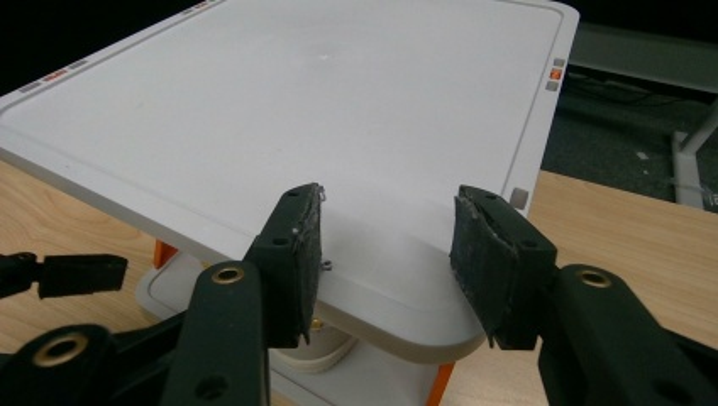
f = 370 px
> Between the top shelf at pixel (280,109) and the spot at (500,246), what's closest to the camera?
The spot at (500,246) is closest.
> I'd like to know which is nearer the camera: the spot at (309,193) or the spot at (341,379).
The spot at (309,193) is the nearer one.
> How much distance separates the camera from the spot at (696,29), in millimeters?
That's 1199 mm.
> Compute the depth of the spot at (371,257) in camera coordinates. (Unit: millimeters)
Approximately 113 mm.
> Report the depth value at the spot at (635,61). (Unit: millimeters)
1273 mm or so.
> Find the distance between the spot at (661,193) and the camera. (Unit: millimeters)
1213 mm, roughly.
